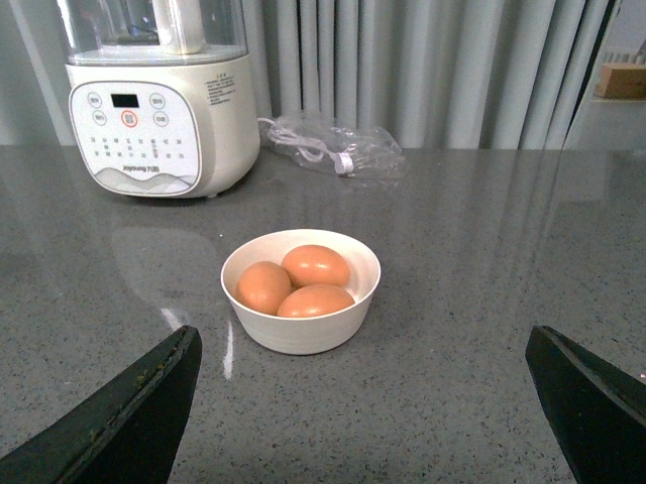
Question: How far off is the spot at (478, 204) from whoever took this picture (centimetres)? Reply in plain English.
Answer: About 51.8 cm.

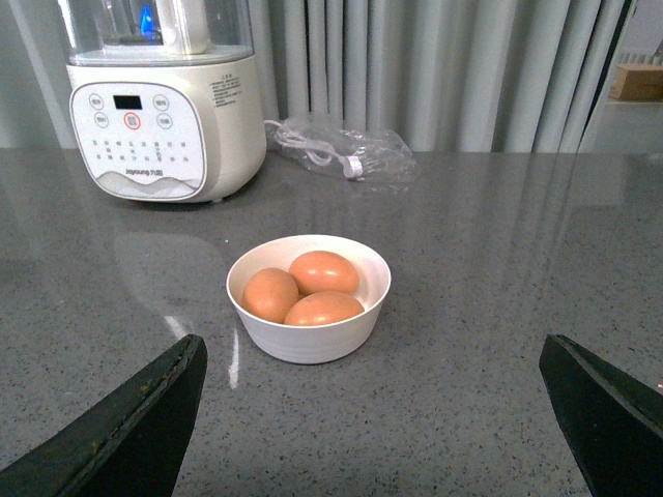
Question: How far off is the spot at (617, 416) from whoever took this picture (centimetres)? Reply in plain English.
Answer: About 7.5 cm.

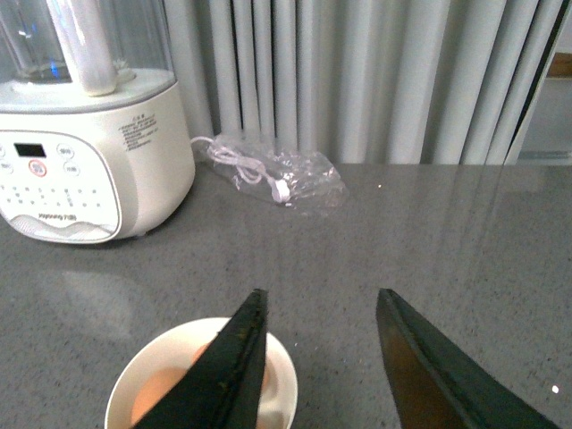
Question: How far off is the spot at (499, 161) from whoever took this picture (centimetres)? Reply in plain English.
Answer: About 63.6 cm.

